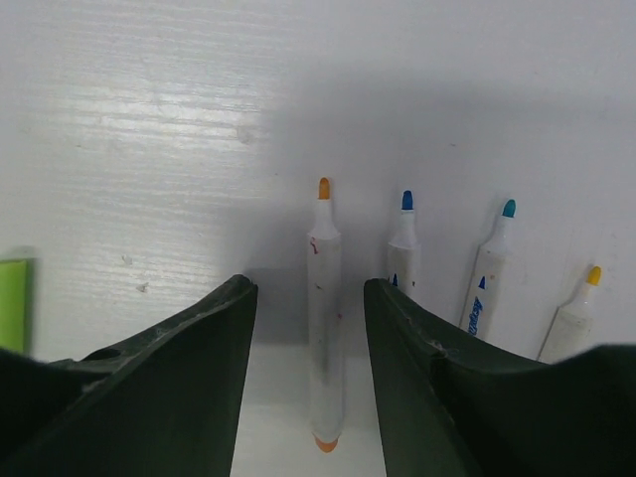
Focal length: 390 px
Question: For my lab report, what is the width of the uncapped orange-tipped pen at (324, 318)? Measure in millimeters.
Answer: 14 mm

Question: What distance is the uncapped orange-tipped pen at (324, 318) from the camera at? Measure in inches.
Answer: 6 in

